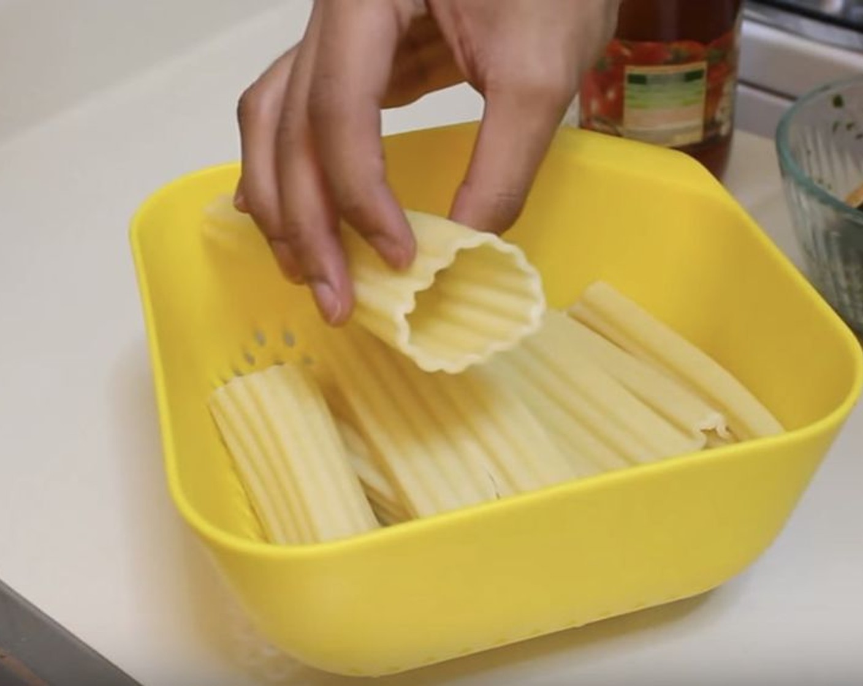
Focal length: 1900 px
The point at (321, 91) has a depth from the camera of 27.1 in.
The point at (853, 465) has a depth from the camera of 30.2 in.
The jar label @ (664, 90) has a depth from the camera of 34.2 in.
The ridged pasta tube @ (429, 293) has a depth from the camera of 27.5 in.
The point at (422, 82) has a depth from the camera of 29.9 in.
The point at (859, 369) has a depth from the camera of 25.5 in.
